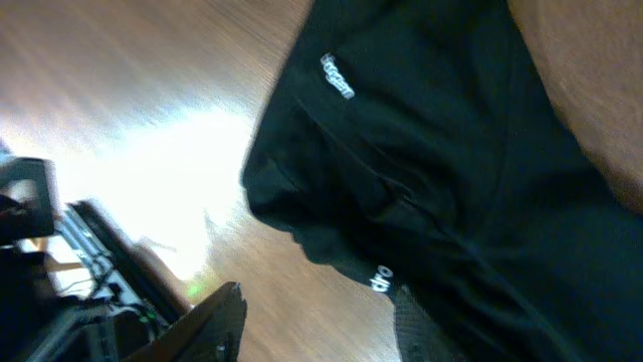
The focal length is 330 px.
Input: fingertips to the garment @ (423,175) under 7.4 cm? (Y/N)
Output: N
